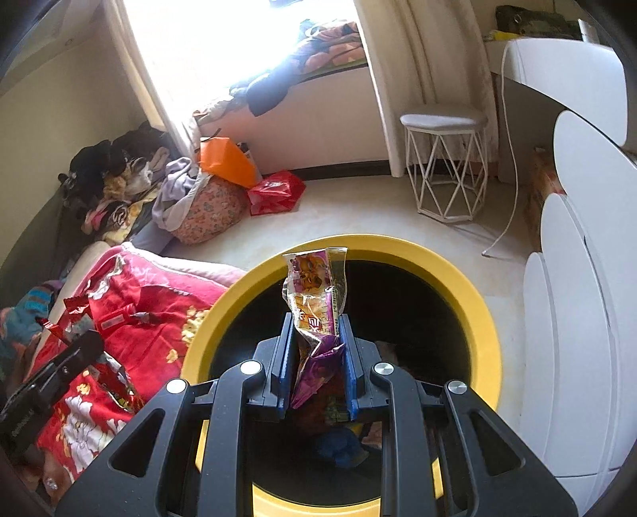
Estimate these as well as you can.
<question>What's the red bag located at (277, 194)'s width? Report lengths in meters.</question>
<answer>0.37 metres</answer>
